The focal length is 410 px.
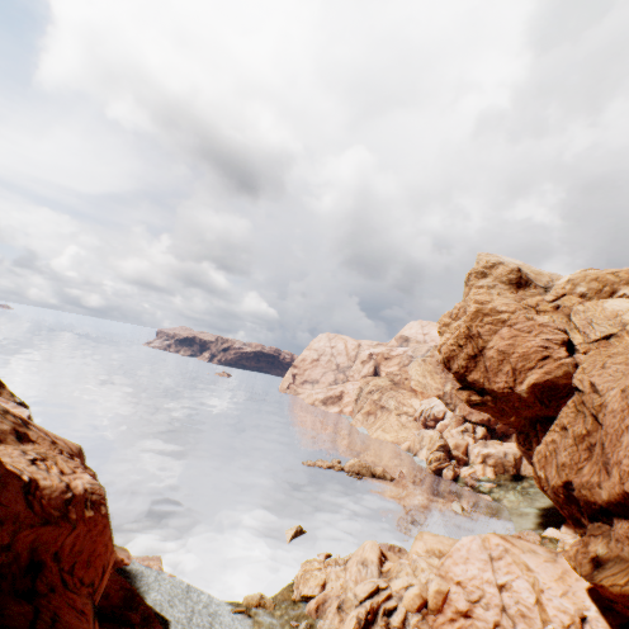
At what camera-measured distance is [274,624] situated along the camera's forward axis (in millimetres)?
29281

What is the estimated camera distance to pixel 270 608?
103 ft

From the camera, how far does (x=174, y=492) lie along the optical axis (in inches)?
1941

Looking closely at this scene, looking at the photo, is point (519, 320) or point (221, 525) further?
point (519, 320)

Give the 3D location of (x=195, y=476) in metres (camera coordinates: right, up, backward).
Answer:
(-17.19, -23.54, -56.16)

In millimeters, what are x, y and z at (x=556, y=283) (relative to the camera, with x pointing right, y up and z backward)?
(36550, 4302, -64139)

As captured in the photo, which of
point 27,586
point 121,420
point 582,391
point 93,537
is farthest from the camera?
point 121,420

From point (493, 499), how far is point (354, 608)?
5707cm

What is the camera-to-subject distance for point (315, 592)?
32.0 metres

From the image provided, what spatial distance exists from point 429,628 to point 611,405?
1981 centimetres

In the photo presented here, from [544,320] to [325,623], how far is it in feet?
146

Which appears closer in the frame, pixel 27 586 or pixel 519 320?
pixel 27 586

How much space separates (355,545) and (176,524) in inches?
805

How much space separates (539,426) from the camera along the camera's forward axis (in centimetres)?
5807

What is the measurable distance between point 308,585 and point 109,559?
2492cm

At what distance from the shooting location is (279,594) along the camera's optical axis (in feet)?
111

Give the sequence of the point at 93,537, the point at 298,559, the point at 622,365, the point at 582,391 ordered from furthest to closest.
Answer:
the point at 298,559 → the point at 582,391 → the point at 622,365 → the point at 93,537

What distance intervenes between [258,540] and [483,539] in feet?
78.5

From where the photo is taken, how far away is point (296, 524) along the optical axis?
157 feet

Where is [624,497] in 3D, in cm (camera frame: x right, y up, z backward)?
(1466, -881, -1944)

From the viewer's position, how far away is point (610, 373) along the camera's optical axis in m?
25.2

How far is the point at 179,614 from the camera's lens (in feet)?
87.8
